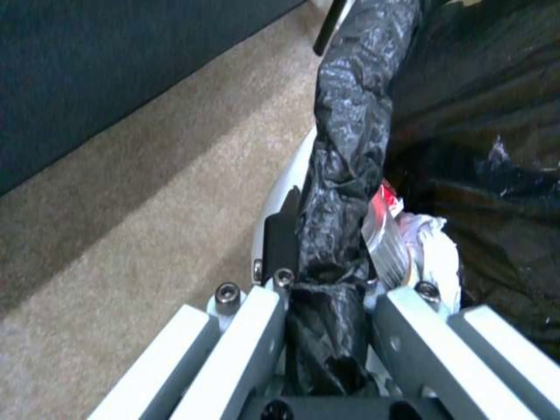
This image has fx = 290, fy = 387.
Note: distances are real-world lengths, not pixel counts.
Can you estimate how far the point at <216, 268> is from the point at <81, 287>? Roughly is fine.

18 cm

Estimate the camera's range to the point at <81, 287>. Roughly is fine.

38 cm

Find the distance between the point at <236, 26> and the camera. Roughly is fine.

30 cm

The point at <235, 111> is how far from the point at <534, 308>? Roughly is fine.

47 cm

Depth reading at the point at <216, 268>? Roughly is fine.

44 cm

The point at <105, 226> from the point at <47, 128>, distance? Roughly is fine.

24 cm

